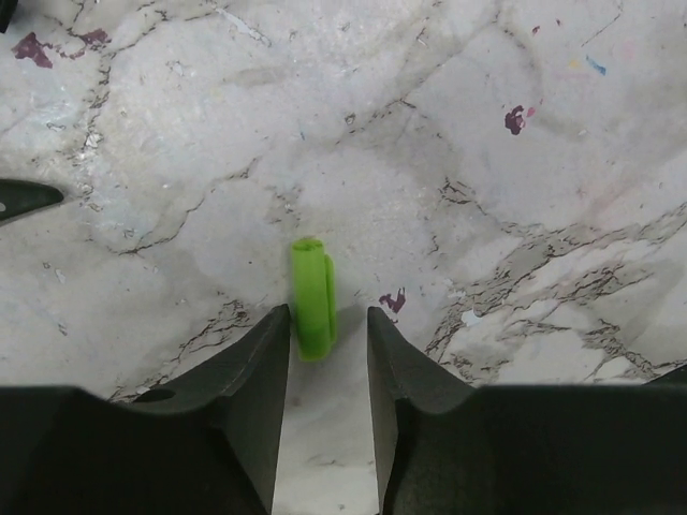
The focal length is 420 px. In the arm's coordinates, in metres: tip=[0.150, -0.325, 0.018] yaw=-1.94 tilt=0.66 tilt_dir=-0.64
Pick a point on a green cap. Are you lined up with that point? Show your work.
Green cap: at (313, 267)
Going straight down, the gripper lands at: (328, 315)
Offset right in the picture ≈ -0.005 m
Offset up in the picture ≈ 0.018 m
Picture right, in the arm's axes = (cos(yaw), sin(yaw)) = (cos(-1.94), sin(-1.94)) = (-0.361, -0.933)
Picture up, in the arm's axes = (-sin(yaw), cos(yaw)) = (0.933, -0.361)
Move = offset right × picture right + offset up × picture up = -0.005 × (-0.361, -0.933) + 0.018 × (0.933, -0.361) = (0.019, -0.002) m
New position = tip + move = (0.150, -0.325) + (0.019, -0.002) = (0.169, -0.327) m
Length of the move = √(0.019² + (-0.002)²) = 0.019 m
Lined up (within 0.02 m)? 0.019 < 0.02, so yes
